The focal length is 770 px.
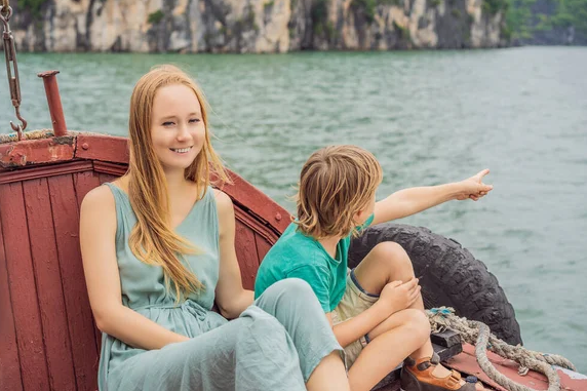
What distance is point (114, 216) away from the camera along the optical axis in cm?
209

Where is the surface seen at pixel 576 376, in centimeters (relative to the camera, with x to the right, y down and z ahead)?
(93, 59, 252)

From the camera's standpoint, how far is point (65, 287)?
2.34m

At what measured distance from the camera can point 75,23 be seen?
4759cm

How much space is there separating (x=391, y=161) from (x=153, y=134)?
12279 millimetres

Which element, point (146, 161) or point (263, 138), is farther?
point (263, 138)

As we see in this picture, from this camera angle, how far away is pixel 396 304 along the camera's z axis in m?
2.27

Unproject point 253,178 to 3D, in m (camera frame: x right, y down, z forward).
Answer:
(-0.65, -0.29, 12.53)

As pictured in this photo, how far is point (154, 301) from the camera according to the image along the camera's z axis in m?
2.11

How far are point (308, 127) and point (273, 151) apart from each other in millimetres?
3703

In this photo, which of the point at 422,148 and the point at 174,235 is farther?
the point at 422,148

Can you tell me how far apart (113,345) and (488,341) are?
1.36m

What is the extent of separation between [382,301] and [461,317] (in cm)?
85

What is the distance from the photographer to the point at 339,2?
197 feet

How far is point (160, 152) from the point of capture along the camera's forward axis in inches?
83.7

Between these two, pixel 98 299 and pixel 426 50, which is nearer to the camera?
pixel 98 299

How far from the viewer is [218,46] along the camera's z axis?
5044 centimetres

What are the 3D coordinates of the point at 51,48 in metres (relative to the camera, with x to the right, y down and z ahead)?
(-14.95, -9.08, 47.40)

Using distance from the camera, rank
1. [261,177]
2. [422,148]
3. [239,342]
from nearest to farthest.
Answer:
[239,342]
[261,177]
[422,148]

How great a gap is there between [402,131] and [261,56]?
30688mm

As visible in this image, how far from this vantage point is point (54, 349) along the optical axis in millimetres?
2322

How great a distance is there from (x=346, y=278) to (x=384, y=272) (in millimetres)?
137

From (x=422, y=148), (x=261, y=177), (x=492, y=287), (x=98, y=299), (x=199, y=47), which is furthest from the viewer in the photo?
(x=199, y=47)
